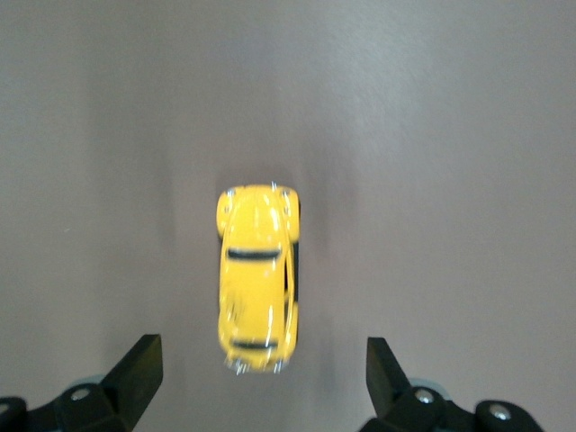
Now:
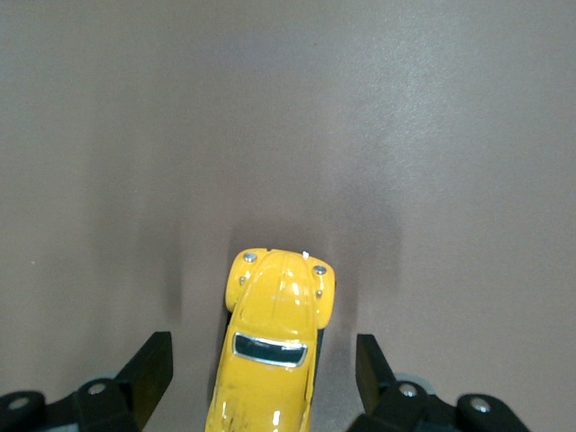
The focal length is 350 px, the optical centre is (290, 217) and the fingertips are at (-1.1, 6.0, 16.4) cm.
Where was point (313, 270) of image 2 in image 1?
[280, 194]
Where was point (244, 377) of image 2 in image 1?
[238, 275]
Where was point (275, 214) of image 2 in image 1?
[248, 160]
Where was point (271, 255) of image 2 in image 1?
[246, 189]
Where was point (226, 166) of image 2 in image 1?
[203, 128]
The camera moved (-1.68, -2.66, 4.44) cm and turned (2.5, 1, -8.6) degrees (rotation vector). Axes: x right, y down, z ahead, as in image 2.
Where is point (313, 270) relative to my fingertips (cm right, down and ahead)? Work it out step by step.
In image 1: (280, 194)
Lens distortion: small
With the camera's turn undone = (280, 194) rotated by (-2.5, -1, 8.6) degrees = (276, 208)
Shift in y = 208 − 270 = -62 px
Pixels from centre = 208 − 217 = -9 px
Depth = (focal length × move down − pixels from centre × move ahead) ÷ shift = (350 × (-2.66) − (-9) × 4.44) ÷ (-62) = (-931 − (-39.96)) ÷ (-62) = -891.04 ÷ (-62) = 14.4 cm
Right of the camera = (x − centre x) × depth ÷ focal length = (313 − 290) × 14.4 ÷ 350 = 0.9 cm
Down from the camera = (y − centre y) × depth ÷ focal length = (270 − 217) × 14.4 ÷ 350 = 2.2 cm
Offset = (right, down, depth) − fingertips = (0.9, 2.2, 14.4) − (-1.1, 6.0, 16.4) = (2.0, -3.8, -2.0) cm
Would the fingertips close on that exact spot? no
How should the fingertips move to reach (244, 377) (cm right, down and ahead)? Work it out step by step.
In image 1: (238, 275)
Lens distortion: small
With the camera's turn undone = (238, 275) rotated by (-2.5, -1, 8.6) degrees = (222, 282)
Shift in y = 282 − 377 = -95 px
Pixels from centre = 282 − 217 = 65 px
Depth = (focal length × move down − pixels from centre × move ahead) ÷ shift = (350 × (-2.66) − 65 × 4.44) ÷ (-95) = (-931 − 288.6) ÷ (-95) = -1219.6 ÷ (-95) = 12.8 cm
Right of the camera = (x − centre x) × depth ÷ focal length = (244 − 290) × 12.8 ÷ 350 = -1.7 cm
Down from the camera = (y − centre y) × depth ÷ focal length = (377 − 217) × 12.8 ÷ 350 = 5.9 cm
Offset = (right, down, depth) − fingertips = (-1.7, 5.9, 12.8) − (-1.1, 6.0, 16.4) = (-0.6, -0.1, -3.6) cm
Would the fingertips close on that exact spot? maybe
